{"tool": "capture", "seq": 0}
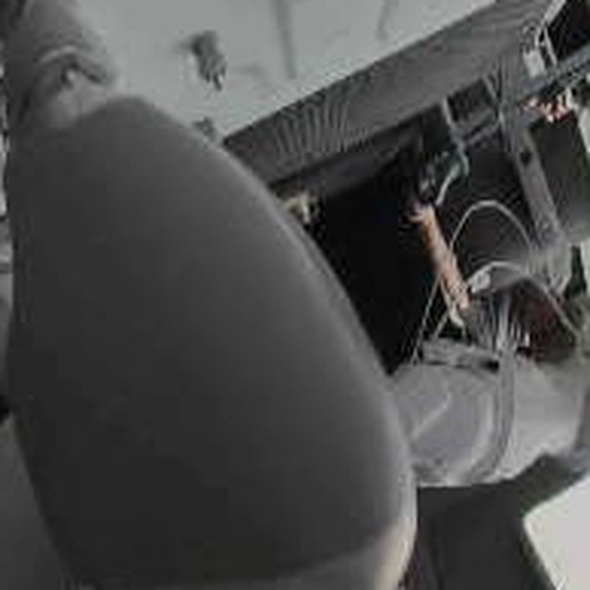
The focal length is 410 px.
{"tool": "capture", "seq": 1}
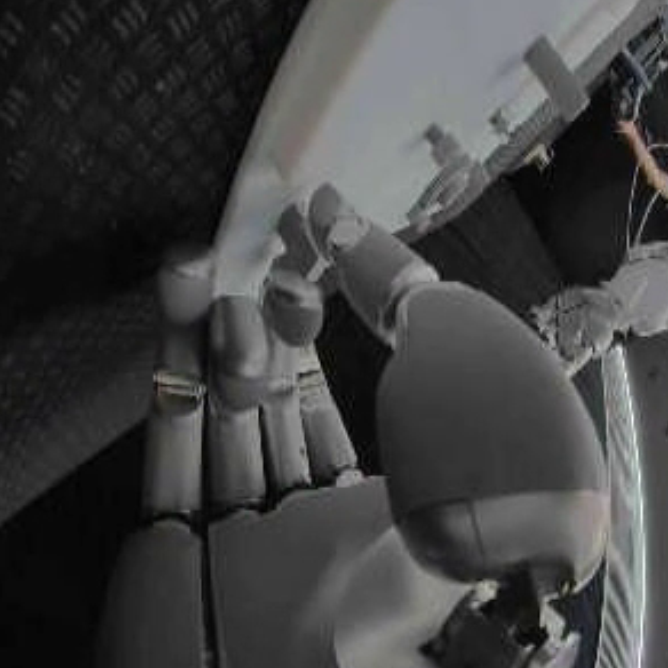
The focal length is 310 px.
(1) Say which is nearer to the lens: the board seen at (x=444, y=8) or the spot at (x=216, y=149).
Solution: The board seen at (x=444, y=8).
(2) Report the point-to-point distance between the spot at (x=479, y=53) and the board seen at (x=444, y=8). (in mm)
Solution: Approx. 42 mm.
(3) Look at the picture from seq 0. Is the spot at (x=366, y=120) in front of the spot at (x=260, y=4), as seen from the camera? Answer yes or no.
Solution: No.
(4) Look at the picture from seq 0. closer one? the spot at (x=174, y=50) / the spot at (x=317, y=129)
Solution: The spot at (x=174, y=50).
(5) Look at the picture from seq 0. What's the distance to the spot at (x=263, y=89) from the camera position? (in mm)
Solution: Approx. 264 mm.
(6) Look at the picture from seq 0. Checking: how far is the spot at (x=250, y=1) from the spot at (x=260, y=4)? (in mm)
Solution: Approx. 6 mm.
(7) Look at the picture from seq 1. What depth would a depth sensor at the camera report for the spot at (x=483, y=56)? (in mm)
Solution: Approx. 87 mm.
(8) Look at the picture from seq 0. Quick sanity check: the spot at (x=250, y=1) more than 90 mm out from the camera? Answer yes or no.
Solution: Yes.
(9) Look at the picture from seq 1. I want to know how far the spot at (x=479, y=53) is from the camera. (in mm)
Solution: Approx. 84 mm.
